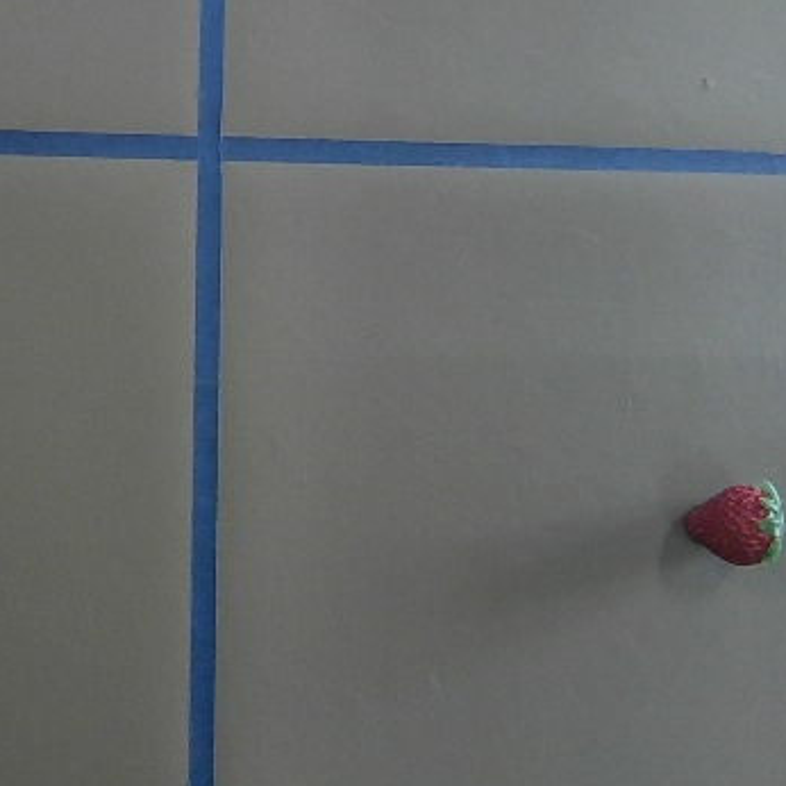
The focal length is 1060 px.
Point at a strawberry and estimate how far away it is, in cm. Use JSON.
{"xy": [741, 523], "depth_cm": 40.7}
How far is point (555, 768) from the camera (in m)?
0.42
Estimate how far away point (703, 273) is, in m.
0.44
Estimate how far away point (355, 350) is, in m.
0.43
